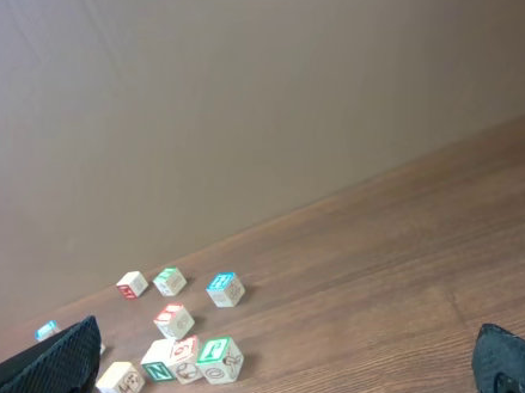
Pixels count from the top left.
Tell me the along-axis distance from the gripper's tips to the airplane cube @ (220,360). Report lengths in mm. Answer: 188mm
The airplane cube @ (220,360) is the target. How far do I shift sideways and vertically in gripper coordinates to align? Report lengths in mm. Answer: left by 62mm and down by 209mm
